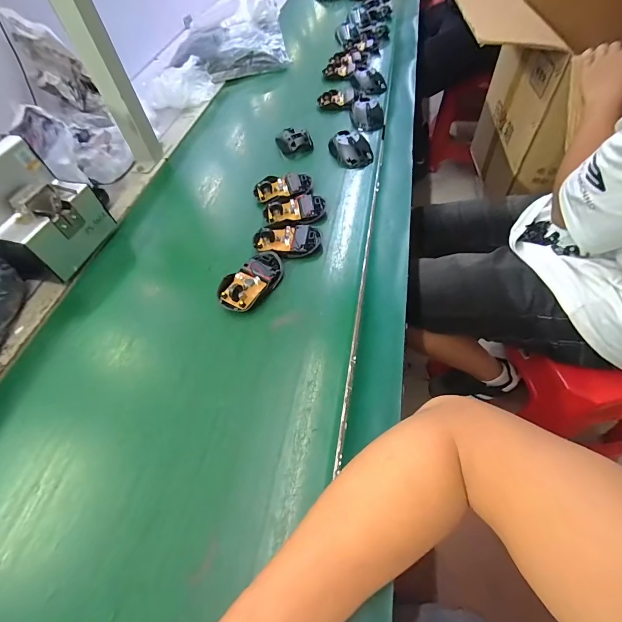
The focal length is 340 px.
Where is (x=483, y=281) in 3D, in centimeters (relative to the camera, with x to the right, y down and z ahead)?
(29.6, -5.0, 58.9)

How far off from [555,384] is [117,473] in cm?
76.9

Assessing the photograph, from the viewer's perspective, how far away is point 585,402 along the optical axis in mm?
594

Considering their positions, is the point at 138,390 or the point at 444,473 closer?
the point at 444,473

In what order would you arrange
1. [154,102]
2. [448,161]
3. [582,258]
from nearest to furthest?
[582,258], [154,102], [448,161]

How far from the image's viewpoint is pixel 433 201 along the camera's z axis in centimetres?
169.0

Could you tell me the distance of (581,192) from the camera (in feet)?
1.59

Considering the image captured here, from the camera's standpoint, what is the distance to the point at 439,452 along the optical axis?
24.3 centimetres

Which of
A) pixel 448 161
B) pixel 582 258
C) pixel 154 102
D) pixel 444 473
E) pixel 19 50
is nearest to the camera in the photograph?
pixel 444 473

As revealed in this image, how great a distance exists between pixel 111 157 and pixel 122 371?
0.41 metres

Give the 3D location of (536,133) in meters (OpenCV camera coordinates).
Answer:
(0.522, -0.412, 0.792)

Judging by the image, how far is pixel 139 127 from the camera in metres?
0.60

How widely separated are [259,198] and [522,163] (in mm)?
712

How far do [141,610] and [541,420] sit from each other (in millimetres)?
744

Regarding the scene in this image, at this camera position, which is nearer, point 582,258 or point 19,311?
point 19,311

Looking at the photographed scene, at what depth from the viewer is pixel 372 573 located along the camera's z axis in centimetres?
22.3

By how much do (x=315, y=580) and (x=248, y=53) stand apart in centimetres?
102.6

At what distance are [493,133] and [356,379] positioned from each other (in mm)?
998

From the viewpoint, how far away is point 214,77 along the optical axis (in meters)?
0.85

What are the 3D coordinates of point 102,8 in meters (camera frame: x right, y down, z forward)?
(-0.801, -1.163, 1.316)

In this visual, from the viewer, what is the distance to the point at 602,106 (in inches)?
24.12

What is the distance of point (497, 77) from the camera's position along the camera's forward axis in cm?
98.0

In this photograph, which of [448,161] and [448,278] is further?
[448,161]
